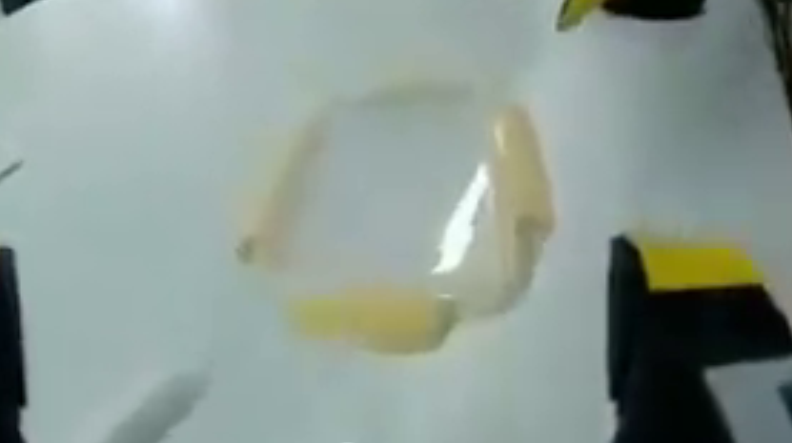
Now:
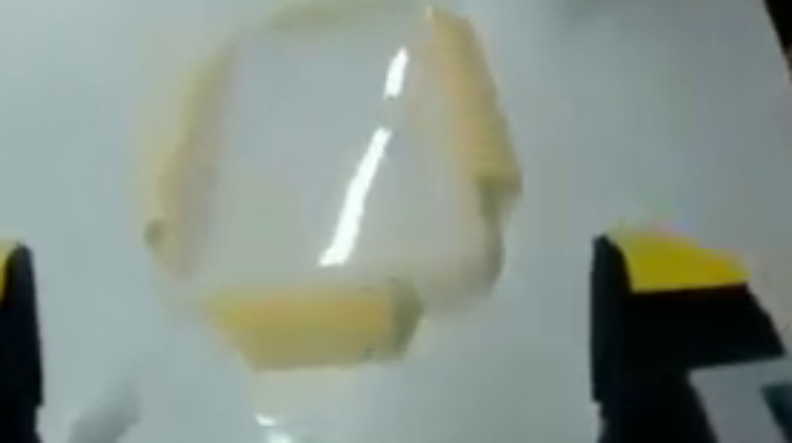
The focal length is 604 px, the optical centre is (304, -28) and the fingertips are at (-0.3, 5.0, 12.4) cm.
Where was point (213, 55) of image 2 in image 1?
[307, 121]
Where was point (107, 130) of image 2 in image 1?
[211, 174]
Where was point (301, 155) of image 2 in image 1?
[377, 201]
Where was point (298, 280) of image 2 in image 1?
[361, 288]
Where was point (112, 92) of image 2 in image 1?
[218, 147]
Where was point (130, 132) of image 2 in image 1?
[231, 177]
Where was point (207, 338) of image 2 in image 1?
[284, 326]
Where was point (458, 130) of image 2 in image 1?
[509, 186]
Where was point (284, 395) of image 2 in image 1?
[341, 374]
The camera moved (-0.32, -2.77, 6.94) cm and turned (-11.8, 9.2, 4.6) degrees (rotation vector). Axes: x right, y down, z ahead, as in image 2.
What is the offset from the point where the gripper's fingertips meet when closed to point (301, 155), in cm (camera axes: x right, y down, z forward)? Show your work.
Same point in image 1: (377, 201)
Lens distortion: too large to triangulate
Depth: about 27.9 cm
Right of the camera: about -0.2 cm
Down from the camera: about 8.8 cm
Offset = (right, down, depth) - fingertips = (-0.2, 8.8, 27.9) - (-0.3, 5.0, 12.4) = (0.1, 3.8, 15.5) cm
Between the fingers? no
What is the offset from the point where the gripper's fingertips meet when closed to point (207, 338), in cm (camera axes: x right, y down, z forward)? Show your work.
Same point in image 1: (284, 326)
Lens distortion: significant, but it mostly cancels in the depth
Corrected for the turn = (284, 326) rotated by (11.8, -9.2, -4.6) degrees = (213, 183)
Shift in y = 183 - 338 = -155 px
Pixels from centre = 183 - (-28) = 211 px
Depth = (focal length * move down - pixels from centre * move ahead) / shift = (604 * (-2.77) - 211 * 6.94) / (-155) = (-1673.08 - 1464.34) / (-155) = -3137.42 / (-155) = 20.2 cm
Right of the camera: about -3.8 cm
Down from the camera: about 14.3 cm
Offset = (right, down, depth) - fingertips = (-3.8, 14.3, 20.2) - (-0.3, 5.0, 12.4) = (-3.5, 9.3, 7.8) cm
Between the fingers? no
